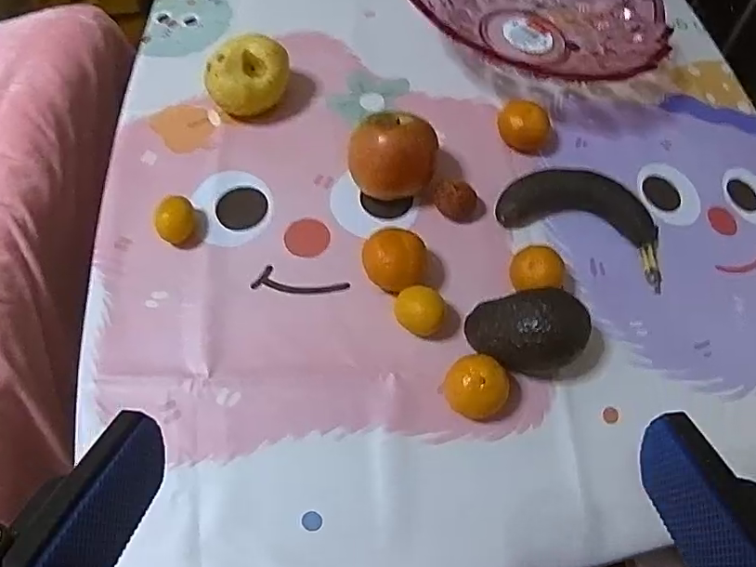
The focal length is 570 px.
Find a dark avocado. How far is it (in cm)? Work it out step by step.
Pixel: (530, 332)
Edges: (463, 331), (590, 331)
Size in the image = 590 - 463 = 127 px
True size: about 8.2 cm
Depth = focal length * true size / size in the image = 570 * 8.2 / 127 = 36.8 cm
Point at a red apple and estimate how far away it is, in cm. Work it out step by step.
Pixel: (391, 147)
Edges: (380, 199), (402, 112)
Size in the image = sqrt((402 - 380)^2 + (199 - 112)^2) = 90 px
True size: about 6.7 cm
Depth = focal length * true size / size in the image = 570 * 6.7 / 90 = 42.4 cm
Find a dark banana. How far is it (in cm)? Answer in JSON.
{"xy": [540, 193], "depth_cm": 42.9}
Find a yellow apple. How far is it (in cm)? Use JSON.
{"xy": [247, 72], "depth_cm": 43.8}
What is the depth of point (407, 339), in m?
0.384
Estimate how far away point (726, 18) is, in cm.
71.2
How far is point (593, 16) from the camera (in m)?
0.557
